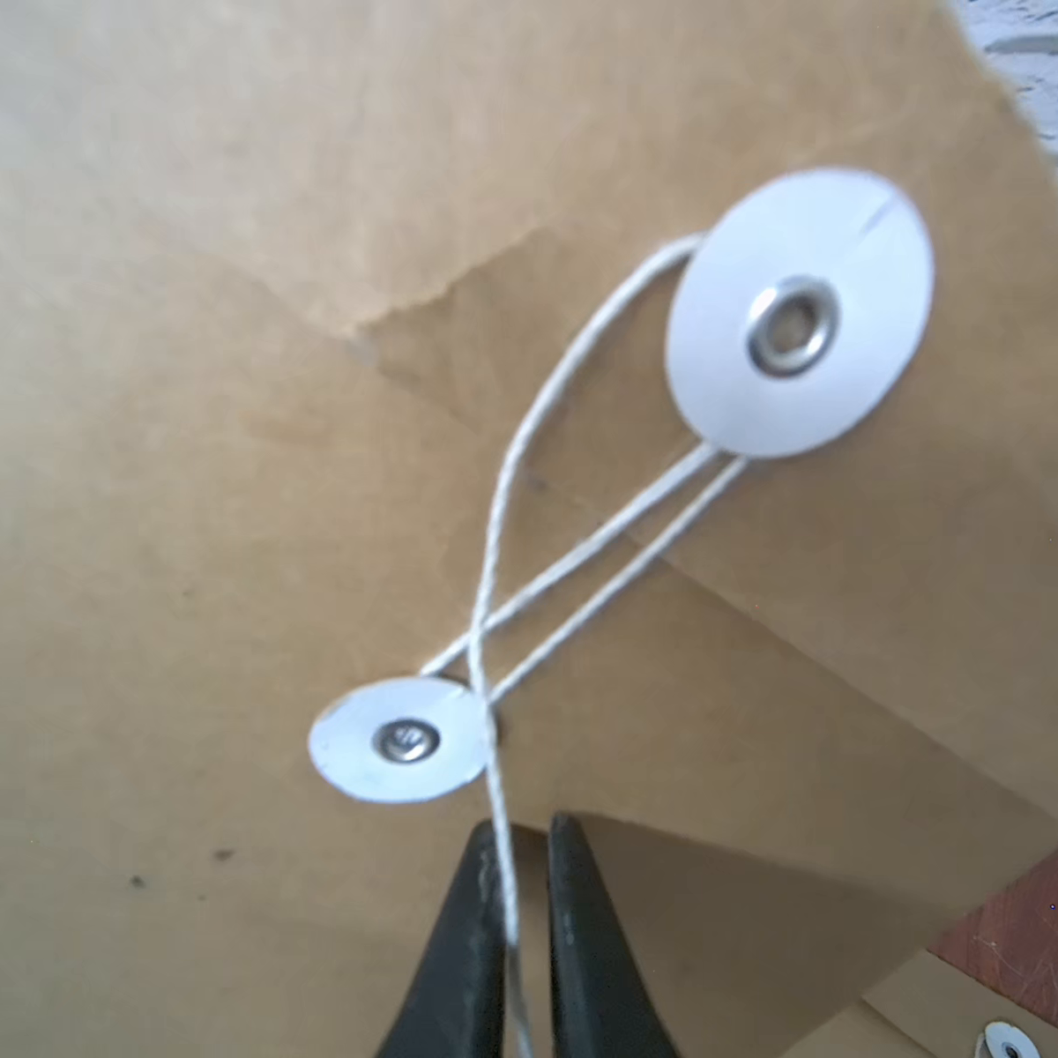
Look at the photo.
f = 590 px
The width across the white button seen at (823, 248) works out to 2.5 cm.
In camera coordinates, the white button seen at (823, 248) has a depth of 5.7 cm.
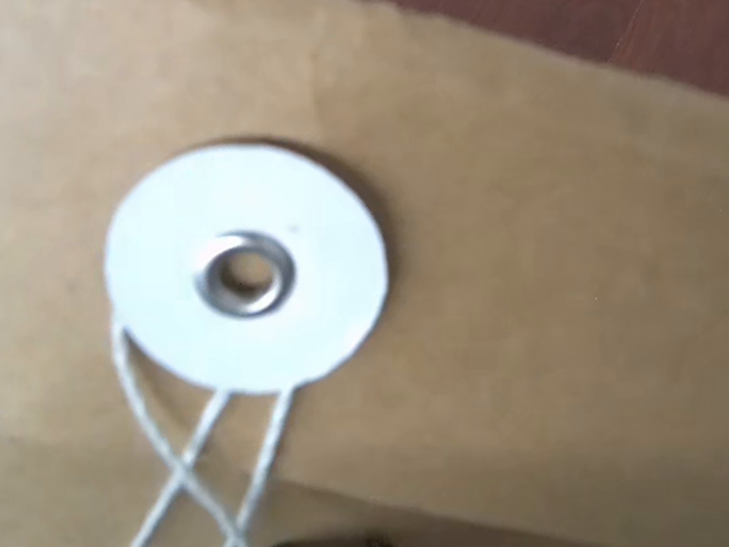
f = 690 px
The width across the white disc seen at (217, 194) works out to 2.5 cm.
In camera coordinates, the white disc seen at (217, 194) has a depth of 5.8 cm.
